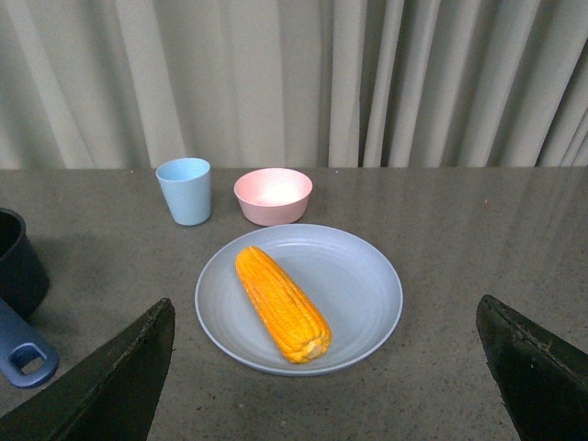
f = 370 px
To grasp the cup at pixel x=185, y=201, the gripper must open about 7cm.
